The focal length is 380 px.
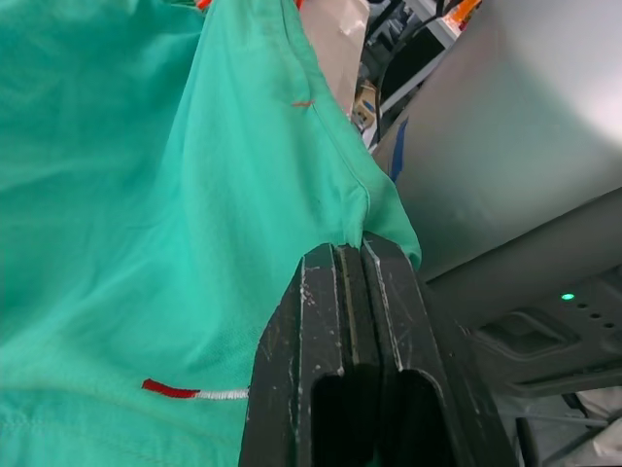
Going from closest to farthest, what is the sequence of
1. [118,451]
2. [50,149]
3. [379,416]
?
[379,416]
[118,451]
[50,149]

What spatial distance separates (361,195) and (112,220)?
0.379 feet

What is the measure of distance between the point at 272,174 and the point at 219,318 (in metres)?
0.05

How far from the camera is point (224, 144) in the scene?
0.14 m

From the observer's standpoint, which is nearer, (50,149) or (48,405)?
(48,405)

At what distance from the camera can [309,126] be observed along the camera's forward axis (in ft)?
0.40

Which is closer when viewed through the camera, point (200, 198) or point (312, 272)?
point (312, 272)

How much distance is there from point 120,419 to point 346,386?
0.08 meters

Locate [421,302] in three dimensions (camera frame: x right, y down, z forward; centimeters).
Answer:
(1.9, 1.2, 6.7)

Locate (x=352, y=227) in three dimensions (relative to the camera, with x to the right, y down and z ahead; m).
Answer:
(0.010, -0.001, 0.093)

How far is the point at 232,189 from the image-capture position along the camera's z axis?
13.1 centimetres

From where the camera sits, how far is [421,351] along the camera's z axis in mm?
58

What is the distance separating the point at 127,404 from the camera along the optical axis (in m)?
0.11

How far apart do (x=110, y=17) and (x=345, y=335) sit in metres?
0.21

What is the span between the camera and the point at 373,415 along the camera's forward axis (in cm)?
6.3

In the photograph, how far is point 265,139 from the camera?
122mm

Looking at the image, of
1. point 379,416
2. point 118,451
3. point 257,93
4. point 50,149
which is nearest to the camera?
point 379,416

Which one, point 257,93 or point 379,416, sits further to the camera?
point 257,93

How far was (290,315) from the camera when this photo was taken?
0.07m

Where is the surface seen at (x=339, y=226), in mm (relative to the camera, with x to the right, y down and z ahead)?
(7, -1, 99)

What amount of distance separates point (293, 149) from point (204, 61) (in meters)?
0.08

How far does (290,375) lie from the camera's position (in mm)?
57

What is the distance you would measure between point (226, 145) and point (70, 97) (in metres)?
0.10
